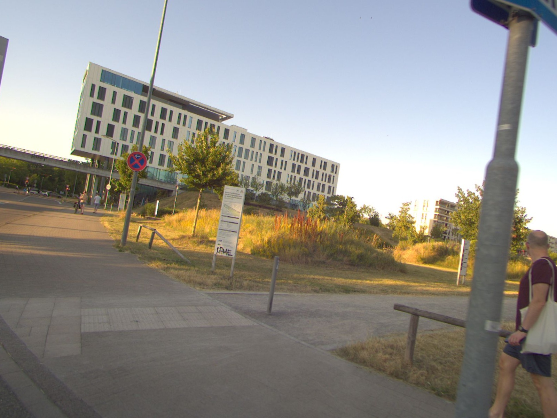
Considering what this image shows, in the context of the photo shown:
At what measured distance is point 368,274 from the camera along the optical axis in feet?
45.4

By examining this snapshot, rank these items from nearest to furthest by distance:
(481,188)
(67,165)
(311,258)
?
(311,258)
(481,188)
(67,165)

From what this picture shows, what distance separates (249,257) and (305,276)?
3251mm

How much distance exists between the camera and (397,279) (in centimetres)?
1369

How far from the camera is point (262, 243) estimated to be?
15246mm

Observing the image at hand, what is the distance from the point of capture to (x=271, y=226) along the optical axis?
58.1 ft

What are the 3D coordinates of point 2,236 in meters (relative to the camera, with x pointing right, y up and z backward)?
(-7.34, -0.71, -9.59)

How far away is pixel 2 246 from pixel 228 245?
4946 millimetres

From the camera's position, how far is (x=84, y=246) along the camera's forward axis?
31.5 feet

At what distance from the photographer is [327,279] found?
10826 mm

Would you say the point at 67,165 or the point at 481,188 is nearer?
the point at 481,188

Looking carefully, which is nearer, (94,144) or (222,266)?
(222,266)

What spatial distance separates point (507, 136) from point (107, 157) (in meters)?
84.9

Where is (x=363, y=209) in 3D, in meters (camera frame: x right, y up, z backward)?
(6.96, -0.06, -27.71)

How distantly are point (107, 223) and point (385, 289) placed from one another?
15.6m

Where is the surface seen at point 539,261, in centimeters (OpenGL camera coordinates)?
(233, -45, -293)

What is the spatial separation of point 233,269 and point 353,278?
4.58 m

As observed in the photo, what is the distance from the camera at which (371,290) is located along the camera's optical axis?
9.63 meters

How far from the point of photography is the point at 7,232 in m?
10.6

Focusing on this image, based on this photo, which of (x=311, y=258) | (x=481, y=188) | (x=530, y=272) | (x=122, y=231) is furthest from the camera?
(x=481, y=188)

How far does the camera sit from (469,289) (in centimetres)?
1415

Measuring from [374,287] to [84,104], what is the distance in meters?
80.2

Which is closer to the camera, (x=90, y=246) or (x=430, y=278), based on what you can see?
(x=90, y=246)
